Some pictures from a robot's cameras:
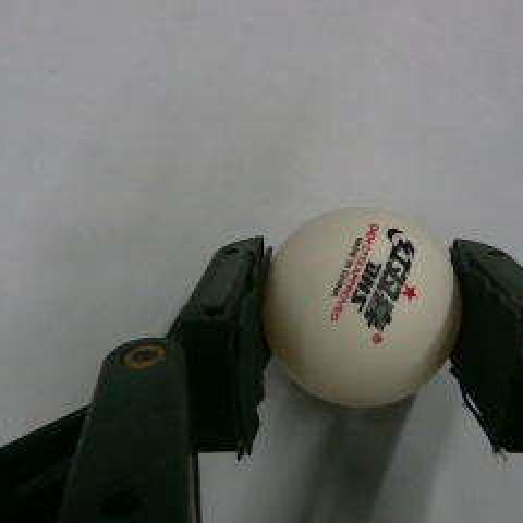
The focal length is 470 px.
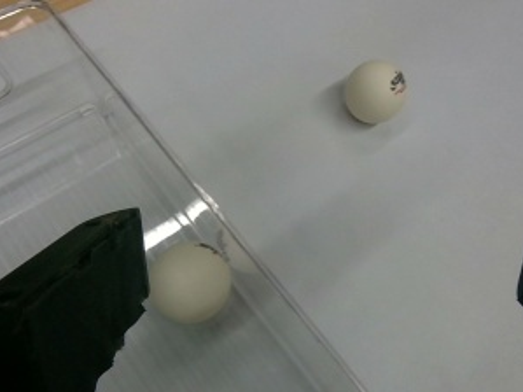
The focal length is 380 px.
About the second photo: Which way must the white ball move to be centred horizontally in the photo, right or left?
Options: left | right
left
